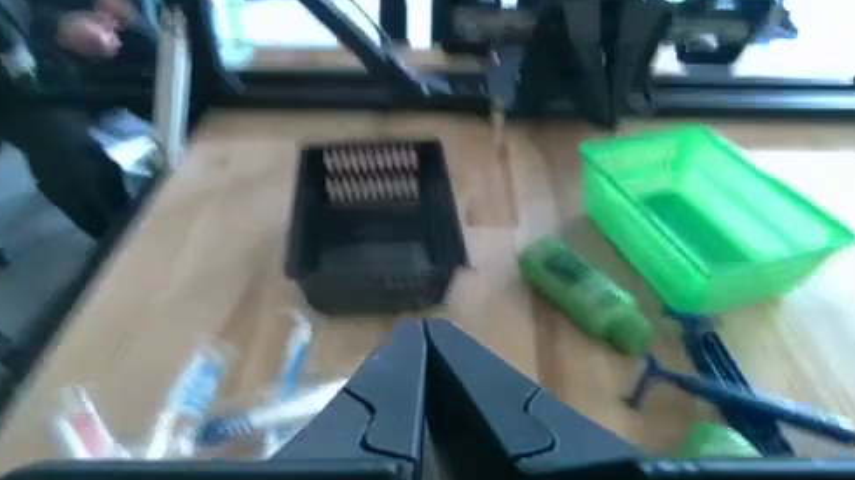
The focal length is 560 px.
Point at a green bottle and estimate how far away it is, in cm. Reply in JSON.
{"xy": [595, 302], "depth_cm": 35.2}
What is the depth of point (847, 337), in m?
0.351
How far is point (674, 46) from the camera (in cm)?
35.1
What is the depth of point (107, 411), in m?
0.325
